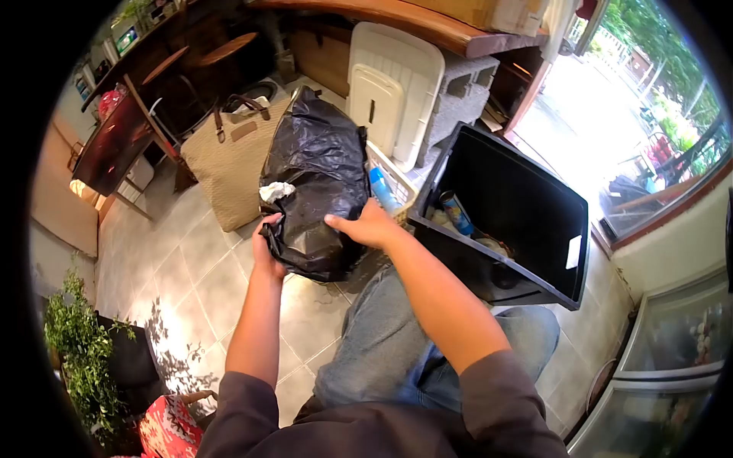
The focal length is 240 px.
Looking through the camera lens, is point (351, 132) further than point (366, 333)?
Yes

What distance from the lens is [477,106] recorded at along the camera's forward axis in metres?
0.85

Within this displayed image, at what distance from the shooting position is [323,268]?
40.7 centimetres

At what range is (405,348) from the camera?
360 millimetres

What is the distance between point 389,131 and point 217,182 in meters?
0.74

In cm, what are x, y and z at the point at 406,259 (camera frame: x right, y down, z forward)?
(2.6, 2.7, 32.9)

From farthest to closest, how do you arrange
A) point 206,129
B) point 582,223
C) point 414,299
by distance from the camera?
point 206,129 > point 582,223 > point 414,299

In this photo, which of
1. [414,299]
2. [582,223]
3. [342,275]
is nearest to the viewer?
[414,299]

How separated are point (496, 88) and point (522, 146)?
36.1cm

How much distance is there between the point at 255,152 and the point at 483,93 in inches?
37.34

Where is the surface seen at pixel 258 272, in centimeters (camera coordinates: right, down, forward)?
(-23.4, 5.8, 37.8)

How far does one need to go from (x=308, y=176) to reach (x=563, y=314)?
1073mm

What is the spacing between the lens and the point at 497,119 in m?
1.03

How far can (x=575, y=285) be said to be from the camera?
447mm

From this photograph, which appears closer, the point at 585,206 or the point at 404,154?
the point at 585,206

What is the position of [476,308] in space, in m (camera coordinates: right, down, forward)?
(0.117, 0.089, 0.285)

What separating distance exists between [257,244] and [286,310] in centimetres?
58.6

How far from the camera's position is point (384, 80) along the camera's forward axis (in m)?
0.71

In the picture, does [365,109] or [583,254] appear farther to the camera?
[365,109]

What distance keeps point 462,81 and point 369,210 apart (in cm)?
68.0

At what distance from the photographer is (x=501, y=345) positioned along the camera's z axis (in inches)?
10.92

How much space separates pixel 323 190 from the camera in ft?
1.48

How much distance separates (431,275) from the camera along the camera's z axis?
0.31m
